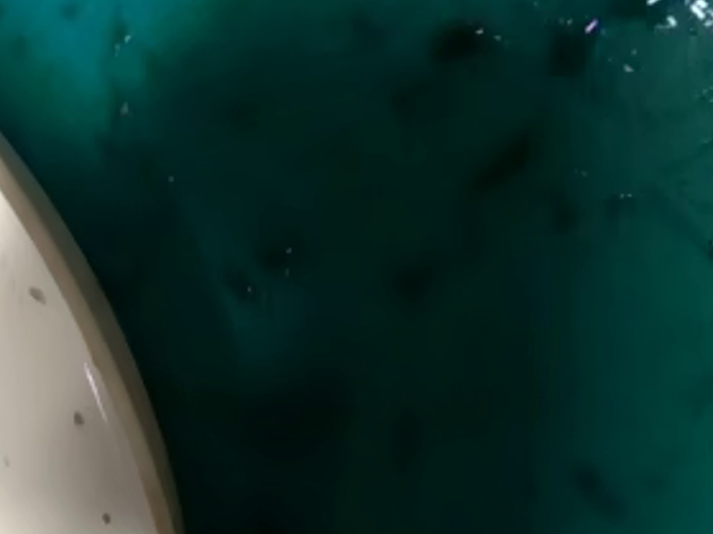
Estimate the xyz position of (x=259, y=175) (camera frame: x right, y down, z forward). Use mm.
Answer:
(-10, -9, 85)

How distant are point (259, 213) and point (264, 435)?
0.95 inches

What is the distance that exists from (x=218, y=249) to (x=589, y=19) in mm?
40

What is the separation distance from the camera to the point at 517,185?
3.26 inches

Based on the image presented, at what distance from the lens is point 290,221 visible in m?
0.086

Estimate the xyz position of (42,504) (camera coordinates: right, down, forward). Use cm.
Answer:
(-3.7, 2.8, 9.1)

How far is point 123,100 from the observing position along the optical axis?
0.086 meters

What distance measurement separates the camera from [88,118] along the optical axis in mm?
87

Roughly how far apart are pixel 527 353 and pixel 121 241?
4.3 cm

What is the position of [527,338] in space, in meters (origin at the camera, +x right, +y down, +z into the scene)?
(0.016, 0.007, 0.085)

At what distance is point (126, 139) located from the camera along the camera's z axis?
8.7cm

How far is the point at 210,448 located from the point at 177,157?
32mm

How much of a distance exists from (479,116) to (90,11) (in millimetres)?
41

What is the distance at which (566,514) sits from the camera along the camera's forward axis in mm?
87

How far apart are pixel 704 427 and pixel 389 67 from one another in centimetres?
4.5

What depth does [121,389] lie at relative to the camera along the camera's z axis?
8.6cm

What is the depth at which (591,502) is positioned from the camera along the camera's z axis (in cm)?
8.7

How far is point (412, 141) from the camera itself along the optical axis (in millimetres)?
83
